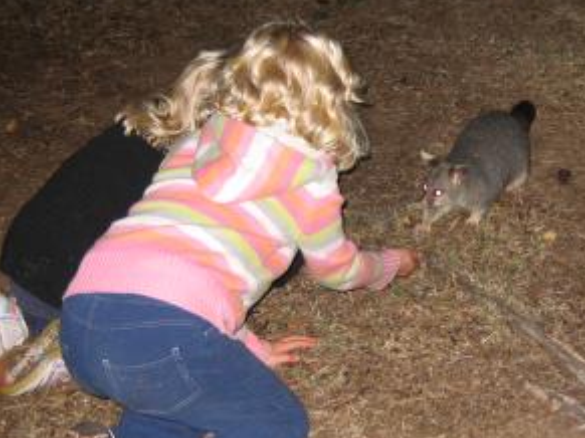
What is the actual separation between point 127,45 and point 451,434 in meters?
4.20

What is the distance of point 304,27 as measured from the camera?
129 inches

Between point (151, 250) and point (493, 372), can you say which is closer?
point (151, 250)

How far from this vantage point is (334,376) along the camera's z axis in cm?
388

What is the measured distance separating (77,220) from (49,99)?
2.72m

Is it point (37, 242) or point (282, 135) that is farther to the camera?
point (37, 242)

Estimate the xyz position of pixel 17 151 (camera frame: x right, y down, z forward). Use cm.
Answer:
(-150, -37, 572)

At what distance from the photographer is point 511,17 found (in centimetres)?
669

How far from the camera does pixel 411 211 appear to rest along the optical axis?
4.82 m

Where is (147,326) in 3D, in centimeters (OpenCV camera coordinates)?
(-41, 31, 296)

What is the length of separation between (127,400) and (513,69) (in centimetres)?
372

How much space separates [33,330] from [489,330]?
1.78 m

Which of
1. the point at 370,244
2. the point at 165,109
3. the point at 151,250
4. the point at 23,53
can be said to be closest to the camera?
the point at 151,250

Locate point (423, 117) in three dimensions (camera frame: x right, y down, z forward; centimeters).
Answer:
(74, -57, 568)

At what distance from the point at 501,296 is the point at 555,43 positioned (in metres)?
2.65

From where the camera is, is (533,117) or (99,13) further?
(99,13)

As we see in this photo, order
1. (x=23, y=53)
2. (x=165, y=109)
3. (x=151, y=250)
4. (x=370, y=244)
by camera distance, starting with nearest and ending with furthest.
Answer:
(x=151, y=250), (x=165, y=109), (x=370, y=244), (x=23, y=53)

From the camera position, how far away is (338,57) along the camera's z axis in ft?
10.6

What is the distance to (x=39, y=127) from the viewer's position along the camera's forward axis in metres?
5.95

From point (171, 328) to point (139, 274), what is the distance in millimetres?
186

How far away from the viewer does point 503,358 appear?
12.5ft

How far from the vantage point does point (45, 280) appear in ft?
12.5

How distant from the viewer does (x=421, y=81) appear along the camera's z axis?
19.8 feet
